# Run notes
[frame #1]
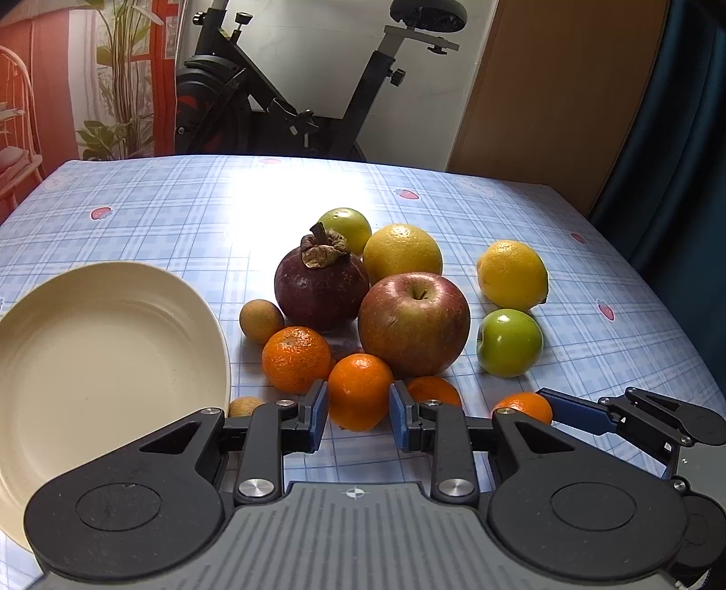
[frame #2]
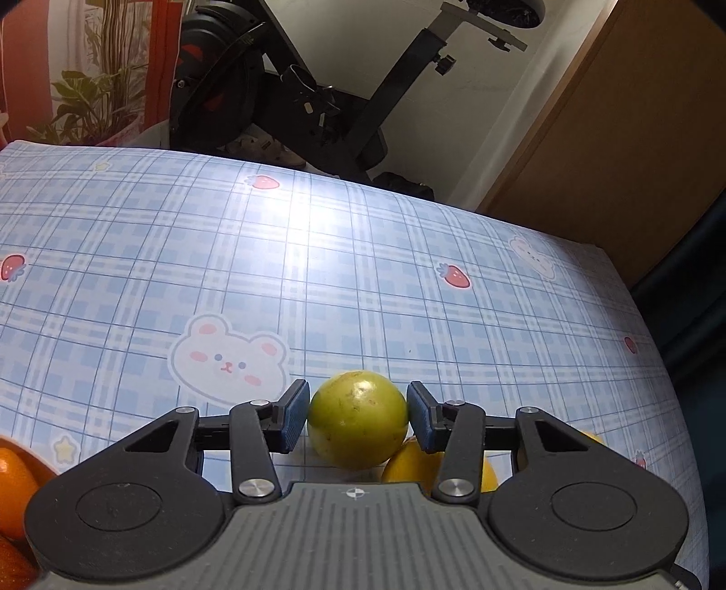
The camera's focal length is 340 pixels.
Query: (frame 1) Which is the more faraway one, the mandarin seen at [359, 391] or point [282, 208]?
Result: Point [282, 208]
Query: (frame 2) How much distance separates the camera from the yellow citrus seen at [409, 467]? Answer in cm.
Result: 12.4 cm
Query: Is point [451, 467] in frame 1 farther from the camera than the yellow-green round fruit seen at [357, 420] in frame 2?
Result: No
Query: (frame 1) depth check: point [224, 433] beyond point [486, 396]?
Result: No
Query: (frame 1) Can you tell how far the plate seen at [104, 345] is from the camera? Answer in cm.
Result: 17.5 cm
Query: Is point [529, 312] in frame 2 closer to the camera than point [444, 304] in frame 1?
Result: No
